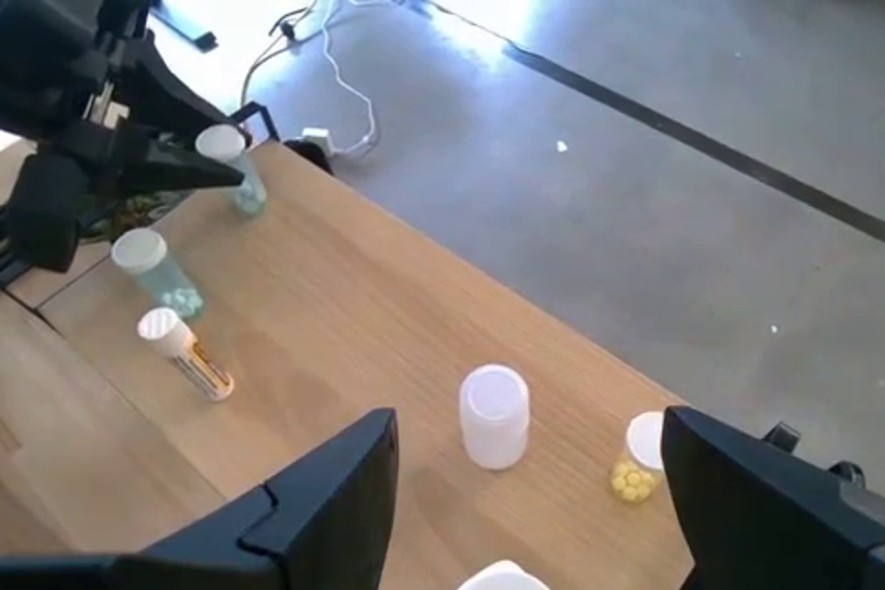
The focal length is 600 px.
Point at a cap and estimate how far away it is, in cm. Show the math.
Pixel: (139, 247)
Edges: (122, 267), (156, 234)
Span in the image = √((156 - 122)² + (267 - 234)²) = 47 px
True span ≈ 2.5 cm
Distance from the camera = focal length × true span / span in the image = 600 × 2.5 / 47 = 31.9 cm
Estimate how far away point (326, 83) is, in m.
2.032
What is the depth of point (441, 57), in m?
2.091
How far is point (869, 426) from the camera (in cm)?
134.7
